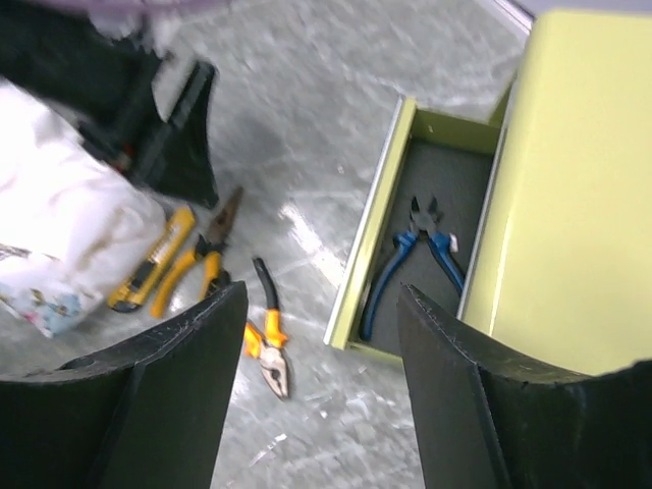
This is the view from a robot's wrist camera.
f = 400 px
Depth to the drawer at pixel (359, 256), please. (Unit: inches) A rough figure will do.
Answer:
14
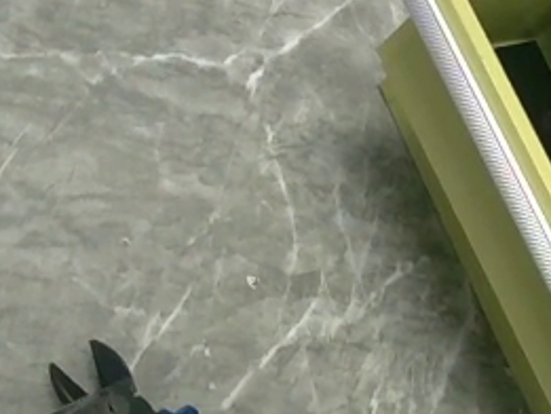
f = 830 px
Depth to the surface at (467, 267), please. (Unit: inches) A rough figure will do.
Answer:
17
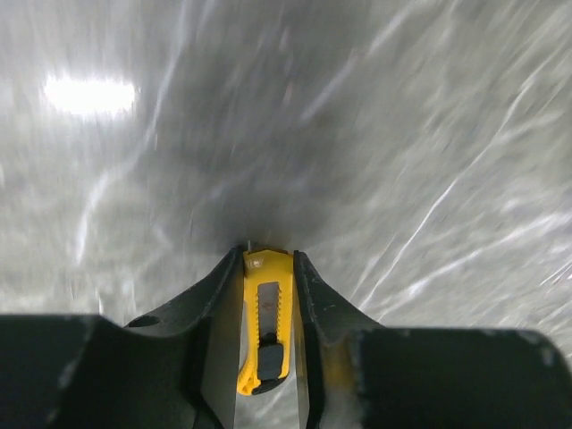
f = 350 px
Depth to the surface at (534, 244), please. (Unit: inches) A rough figure will do.
Answer:
8
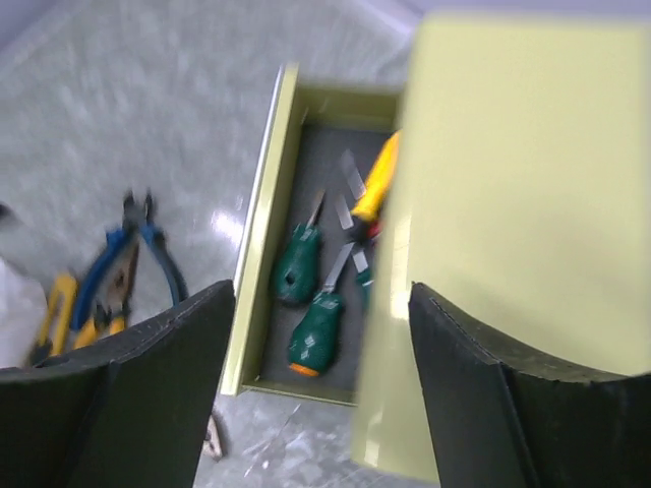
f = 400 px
Depth to the surface at (577, 273), please. (Unit: inches) A rough figure will do.
Answer:
8
